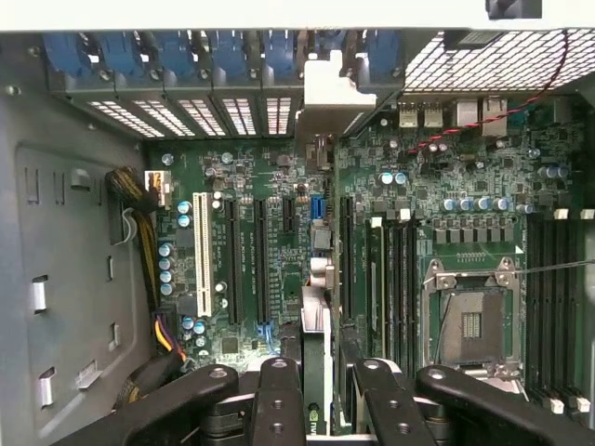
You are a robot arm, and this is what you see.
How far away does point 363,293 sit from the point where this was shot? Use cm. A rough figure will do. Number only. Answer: 27
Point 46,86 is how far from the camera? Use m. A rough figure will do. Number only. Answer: 0.15
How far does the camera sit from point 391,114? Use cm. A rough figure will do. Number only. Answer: 26
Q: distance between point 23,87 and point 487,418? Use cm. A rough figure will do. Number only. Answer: 19
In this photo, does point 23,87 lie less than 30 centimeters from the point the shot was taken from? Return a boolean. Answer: true
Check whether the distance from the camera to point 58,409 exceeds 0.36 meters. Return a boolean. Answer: false
